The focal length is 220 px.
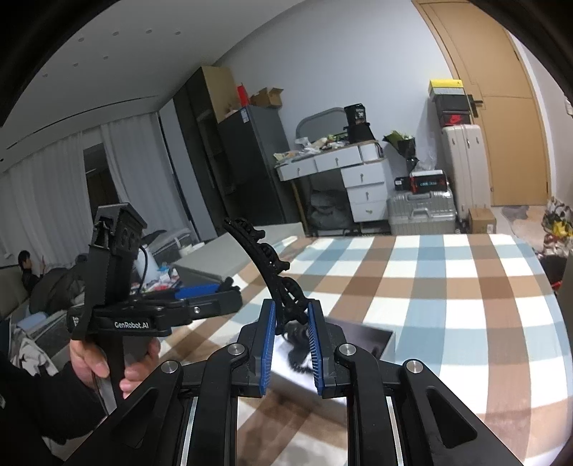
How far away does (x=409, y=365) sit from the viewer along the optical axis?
0.064 metres

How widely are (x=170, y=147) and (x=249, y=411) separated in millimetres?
3544

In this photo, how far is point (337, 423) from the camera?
0.573 feet

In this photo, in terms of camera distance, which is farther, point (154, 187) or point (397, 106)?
point (154, 187)

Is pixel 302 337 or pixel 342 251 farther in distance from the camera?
pixel 342 251

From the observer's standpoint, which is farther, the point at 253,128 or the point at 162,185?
the point at 162,185

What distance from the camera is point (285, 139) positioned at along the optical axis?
2.245 m

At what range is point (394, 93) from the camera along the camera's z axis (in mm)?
1461

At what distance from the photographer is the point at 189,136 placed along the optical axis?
97.37 inches

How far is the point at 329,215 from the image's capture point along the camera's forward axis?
2.018 metres

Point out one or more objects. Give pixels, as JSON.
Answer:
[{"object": "person", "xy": [29, 272]}]

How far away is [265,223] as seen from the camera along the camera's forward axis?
2360 millimetres

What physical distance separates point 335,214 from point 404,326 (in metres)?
1.794

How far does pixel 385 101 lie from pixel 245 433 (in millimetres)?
2243

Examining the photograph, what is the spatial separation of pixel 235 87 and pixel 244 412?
3.126 metres

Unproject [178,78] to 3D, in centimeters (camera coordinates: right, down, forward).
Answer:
(-150.7, -225.4, 196.8)

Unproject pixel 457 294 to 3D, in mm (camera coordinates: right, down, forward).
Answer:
(266, 72, 278)

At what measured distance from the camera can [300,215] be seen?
2.275 m
